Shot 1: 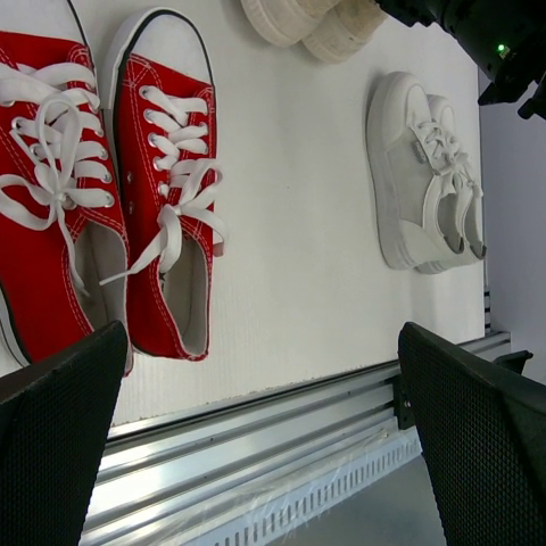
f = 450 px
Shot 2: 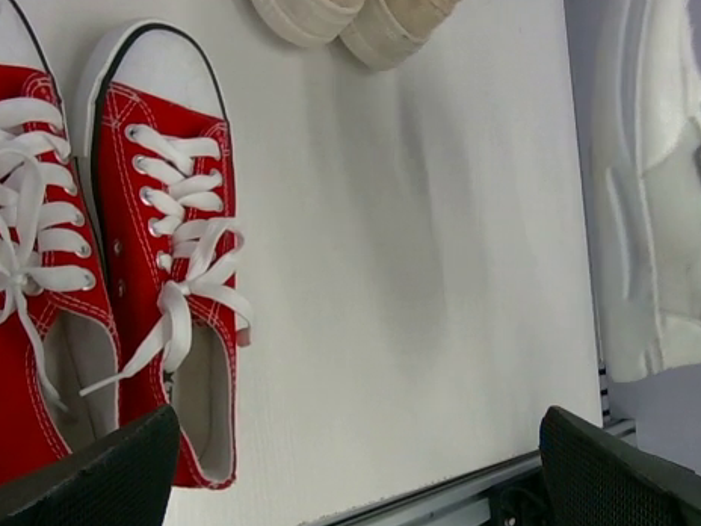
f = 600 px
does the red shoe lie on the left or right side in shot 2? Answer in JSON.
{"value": "left"}
